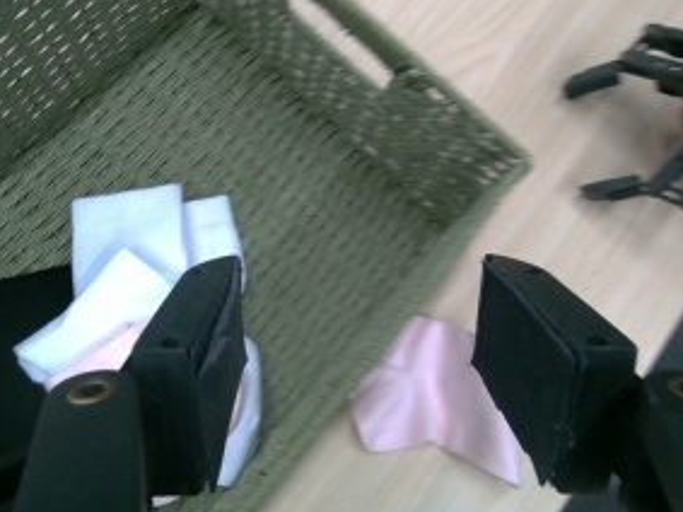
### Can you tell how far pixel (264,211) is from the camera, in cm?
35.6 centimetres

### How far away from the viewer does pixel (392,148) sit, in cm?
34.8 centimetres

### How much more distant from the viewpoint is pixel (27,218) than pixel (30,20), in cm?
5.1 centimetres

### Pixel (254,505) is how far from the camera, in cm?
21.1 centimetres

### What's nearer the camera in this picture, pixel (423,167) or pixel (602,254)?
pixel (423,167)

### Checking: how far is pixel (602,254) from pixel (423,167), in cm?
16.9 centimetres

